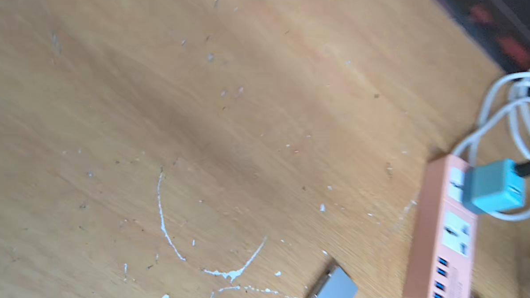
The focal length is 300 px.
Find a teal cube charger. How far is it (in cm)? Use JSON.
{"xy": [492, 191], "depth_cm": 28.0}
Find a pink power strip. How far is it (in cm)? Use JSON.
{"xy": [436, 289], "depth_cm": 26.8}
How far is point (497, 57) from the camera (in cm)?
44.2
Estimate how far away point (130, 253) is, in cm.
21.2
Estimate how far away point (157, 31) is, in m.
0.257
